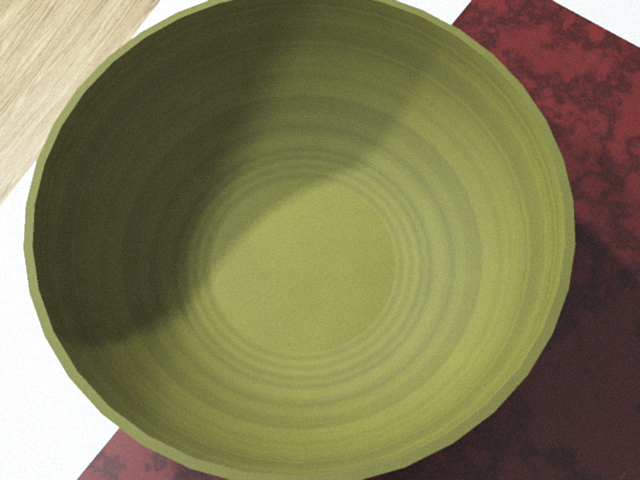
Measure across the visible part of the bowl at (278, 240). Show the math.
Physical span ≈ 17.3 cm
Opposite edges: (23, 240), (574, 240)
Apparent span = 574 − 23 = 551 px
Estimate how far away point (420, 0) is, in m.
0.359
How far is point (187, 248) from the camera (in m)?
0.307
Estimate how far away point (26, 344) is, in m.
0.298
